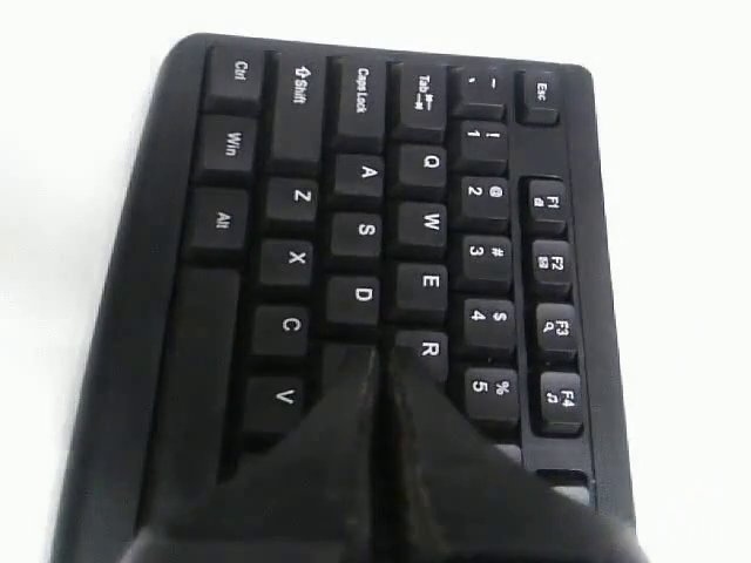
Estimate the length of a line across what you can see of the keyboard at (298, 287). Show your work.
Real span ≈ 14.5 cm
Edge pixels: (103, 302), (608, 264)
Apparent span = √((608 − 103)² + (302 − 264)²) = 506 px
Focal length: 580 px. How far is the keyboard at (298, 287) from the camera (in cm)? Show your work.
Depth = focal length × real span / apparent span = 580 × 14.5 / 506 = 16.6 cm
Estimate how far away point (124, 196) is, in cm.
18.0
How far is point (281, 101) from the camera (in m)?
0.175
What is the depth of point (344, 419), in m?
0.086
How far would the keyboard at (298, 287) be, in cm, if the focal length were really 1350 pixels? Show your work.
Depth = focal length × real span / apparent span = 1350 × 14.5 / 506 = 38.7 cm
